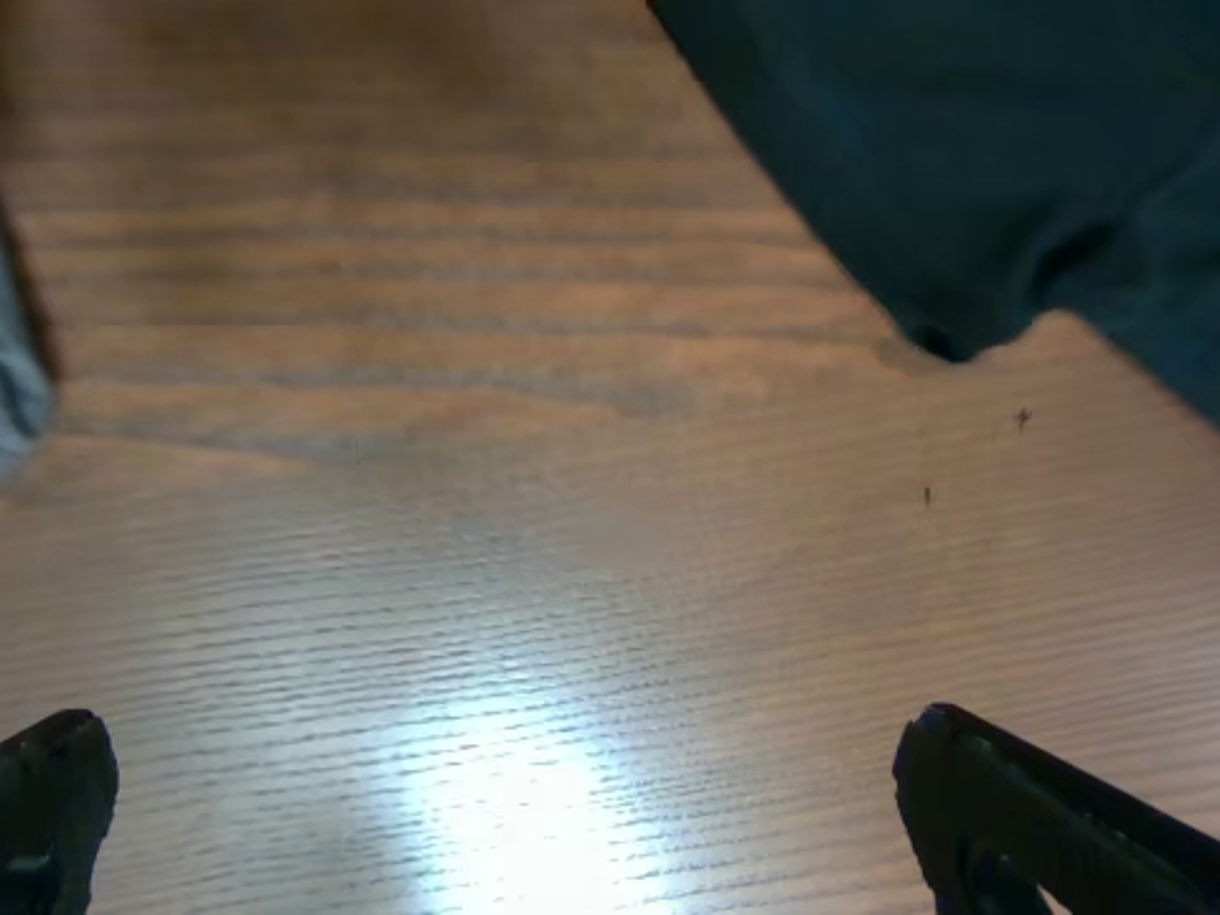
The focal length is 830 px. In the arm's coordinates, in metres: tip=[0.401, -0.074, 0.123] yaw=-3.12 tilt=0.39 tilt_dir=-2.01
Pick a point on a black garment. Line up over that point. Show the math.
Black garment: pixel (1038, 153)
Spot straight below the gripper: (418, 527)
Gap right in the image ≈ 0.183 m
Gap up in the image ≈ 0.108 m
Image right, in the arm's axes = (cos(yaw), sin(yaw)) = (cos(-3.12), sin(-3.12)) = (-1.000, -0.022)
Image up, in the arm's axes = (-sin(yaw), cos(yaw)) = (0.022, -1.000)
Move = gap right × image right + gap up × image up = 0.183 × (-1.000, -0.022) + 0.108 × (0.022, -1.000) = (-0.181, -0.112) m
Target = tip + move = (0.401, -0.074) + (-0.181, -0.112) = (0.220, -0.186) m
Length of the move = √((-0.181)² + (-0.112)²) = 0.213 m
Lined up already (within 0.02 m)? 0.213 ≥ 0.02, so no
